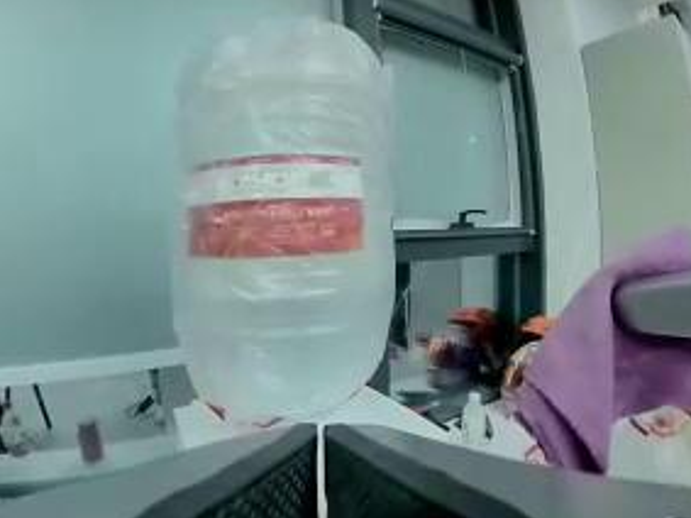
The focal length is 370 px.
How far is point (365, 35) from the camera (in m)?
1.06
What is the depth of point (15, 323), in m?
0.73
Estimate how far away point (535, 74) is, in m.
1.39
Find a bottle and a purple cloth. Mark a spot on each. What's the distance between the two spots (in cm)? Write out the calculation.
Bottle: pixel (286, 269), depth ≈ 34.3 cm
Purple cloth: pixel (594, 372), depth ≈ 15.2 cm
Offset in the image plane ≈ 16.9 cm
Depth offset = 34.3 − 15.2 = 19.1 cm
Total distance = √(offset in the image plane² + depth offset²) = √(16.9² + 19.1²) = 25.5 cm
